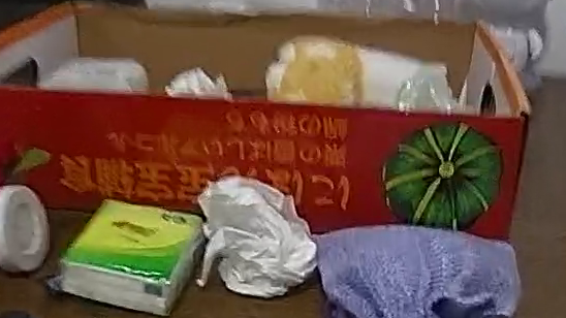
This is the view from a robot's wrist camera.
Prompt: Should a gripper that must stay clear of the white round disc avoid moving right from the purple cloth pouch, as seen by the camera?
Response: no

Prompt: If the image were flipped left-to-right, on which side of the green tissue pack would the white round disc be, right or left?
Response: right

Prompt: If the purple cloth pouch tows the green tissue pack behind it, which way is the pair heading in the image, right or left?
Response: right

